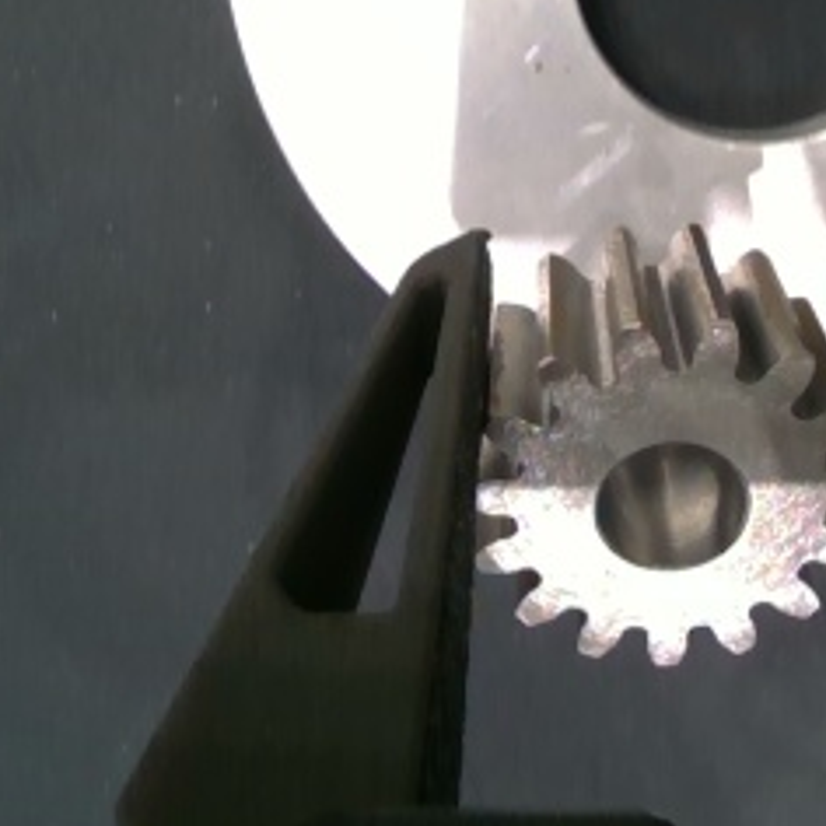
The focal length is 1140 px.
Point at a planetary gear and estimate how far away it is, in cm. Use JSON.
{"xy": [670, 467], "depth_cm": 11.5}
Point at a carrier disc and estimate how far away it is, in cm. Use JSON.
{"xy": [393, 33], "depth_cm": 14.5}
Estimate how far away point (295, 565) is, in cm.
8.2
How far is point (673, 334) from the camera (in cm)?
11.7
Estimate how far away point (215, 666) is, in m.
0.073
